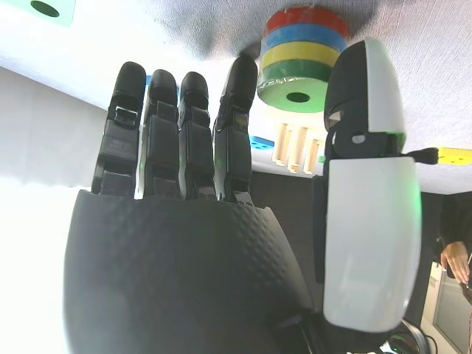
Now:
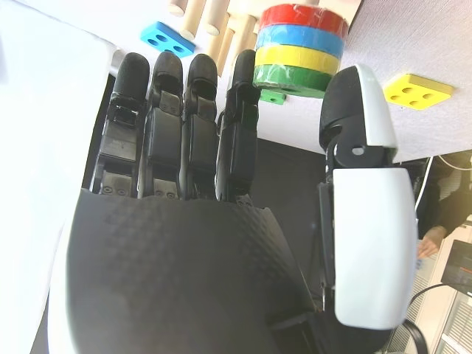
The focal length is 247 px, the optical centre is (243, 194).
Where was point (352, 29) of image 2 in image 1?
hidden
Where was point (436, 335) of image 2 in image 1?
out of view
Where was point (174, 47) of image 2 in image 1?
[262, 146]
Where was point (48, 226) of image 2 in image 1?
hidden
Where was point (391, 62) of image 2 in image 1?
[423, 143]
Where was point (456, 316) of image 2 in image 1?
out of view
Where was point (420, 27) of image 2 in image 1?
[434, 131]
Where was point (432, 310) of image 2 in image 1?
out of view
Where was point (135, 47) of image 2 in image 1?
hidden
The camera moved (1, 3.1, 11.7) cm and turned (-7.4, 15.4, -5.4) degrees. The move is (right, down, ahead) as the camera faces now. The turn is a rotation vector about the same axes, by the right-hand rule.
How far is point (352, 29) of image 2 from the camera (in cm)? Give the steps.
Match in image 1: hidden, so can't triangulate
Depth ≈ 18.0 cm
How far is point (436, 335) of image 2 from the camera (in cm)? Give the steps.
Match in image 1: out of view, so can't triangulate
Depth ≈ 247.2 cm
